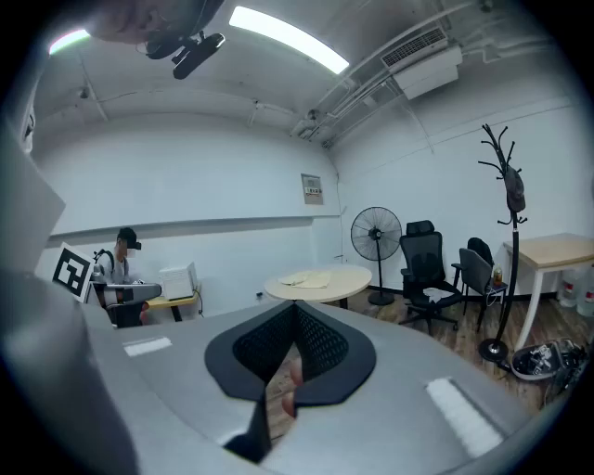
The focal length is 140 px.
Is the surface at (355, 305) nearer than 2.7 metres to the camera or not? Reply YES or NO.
YES

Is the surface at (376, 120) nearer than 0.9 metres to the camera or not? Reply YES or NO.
NO

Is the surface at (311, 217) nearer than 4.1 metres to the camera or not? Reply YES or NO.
YES

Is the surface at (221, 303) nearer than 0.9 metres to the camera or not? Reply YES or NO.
NO

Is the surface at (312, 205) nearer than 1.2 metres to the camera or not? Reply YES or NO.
NO

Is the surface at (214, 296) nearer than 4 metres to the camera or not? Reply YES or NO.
YES

